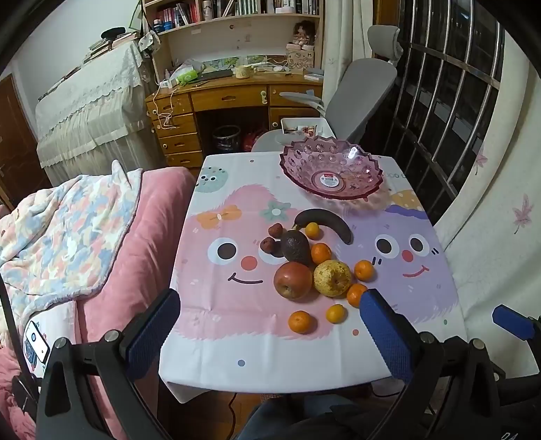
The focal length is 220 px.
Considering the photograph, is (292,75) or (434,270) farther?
(292,75)

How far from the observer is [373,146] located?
1054 millimetres

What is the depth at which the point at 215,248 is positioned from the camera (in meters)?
0.47

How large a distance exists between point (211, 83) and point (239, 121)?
597 mm

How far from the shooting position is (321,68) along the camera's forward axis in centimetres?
121.7

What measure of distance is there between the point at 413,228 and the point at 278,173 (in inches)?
16.29

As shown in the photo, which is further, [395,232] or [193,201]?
[193,201]

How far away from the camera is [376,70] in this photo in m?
0.63

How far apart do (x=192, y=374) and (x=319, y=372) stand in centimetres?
22.7

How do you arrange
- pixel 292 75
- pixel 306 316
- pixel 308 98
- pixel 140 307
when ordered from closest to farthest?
pixel 306 316
pixel 140 307
pixel 308 98
pixel 292 75

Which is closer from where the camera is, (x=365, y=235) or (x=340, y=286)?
(x=340, y=286)

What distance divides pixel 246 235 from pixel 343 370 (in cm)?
35.0

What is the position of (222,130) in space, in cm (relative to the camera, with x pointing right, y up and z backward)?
(-40.2, 76.6, -169.7)

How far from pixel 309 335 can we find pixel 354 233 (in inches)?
10.11

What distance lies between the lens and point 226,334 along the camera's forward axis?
34.9 cm

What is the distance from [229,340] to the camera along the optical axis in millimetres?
341

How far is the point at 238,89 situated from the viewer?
114.0 centimetres

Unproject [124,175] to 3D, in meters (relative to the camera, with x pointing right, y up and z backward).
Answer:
(-0.693, 0.222, -0.837)

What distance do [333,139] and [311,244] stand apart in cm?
36.3

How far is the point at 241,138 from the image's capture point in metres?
1.71

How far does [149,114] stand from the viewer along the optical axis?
120.1cm

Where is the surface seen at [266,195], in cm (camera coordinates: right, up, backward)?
(-1.0, 6.5, -56.4)

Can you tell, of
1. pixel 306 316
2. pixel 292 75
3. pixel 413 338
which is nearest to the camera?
pixel 413 338
